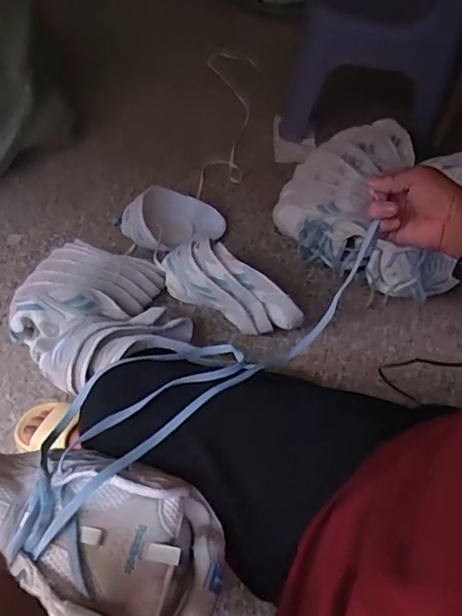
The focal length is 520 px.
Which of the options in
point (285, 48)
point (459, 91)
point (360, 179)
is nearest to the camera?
point (360, 179)

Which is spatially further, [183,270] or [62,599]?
[183,270]

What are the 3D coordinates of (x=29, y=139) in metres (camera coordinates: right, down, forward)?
(-0.471, -0.394, 1.207)

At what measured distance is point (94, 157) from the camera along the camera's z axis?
1367 millimetres

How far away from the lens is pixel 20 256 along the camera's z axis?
1115 mm

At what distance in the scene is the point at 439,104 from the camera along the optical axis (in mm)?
1484

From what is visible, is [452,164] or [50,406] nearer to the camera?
[50,406]

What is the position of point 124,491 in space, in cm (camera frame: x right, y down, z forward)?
(-7.6, 13.0, 37.4)

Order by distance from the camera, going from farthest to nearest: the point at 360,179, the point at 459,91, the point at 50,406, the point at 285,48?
the point at 285,48 → the point at 459,91 → the point at 360,179 → the point at 50,406

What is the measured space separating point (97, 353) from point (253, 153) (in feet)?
2.46

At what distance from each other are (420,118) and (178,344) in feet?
3.78

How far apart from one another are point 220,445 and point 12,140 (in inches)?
40.08

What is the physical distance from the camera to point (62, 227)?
119.0cm

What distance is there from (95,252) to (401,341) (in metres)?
0.65

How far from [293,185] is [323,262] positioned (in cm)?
17.4

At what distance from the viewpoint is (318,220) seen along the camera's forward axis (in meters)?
1.05

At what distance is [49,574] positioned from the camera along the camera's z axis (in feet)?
1.17

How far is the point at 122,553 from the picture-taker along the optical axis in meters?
0.36

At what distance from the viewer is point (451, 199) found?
48.1 centimetres

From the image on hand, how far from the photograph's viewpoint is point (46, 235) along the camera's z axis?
3.796ft

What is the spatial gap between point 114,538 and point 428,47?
1338mm

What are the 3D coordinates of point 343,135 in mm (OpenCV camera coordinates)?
(252, -384, 1146)

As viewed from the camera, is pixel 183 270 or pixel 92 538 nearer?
pixel 92 538
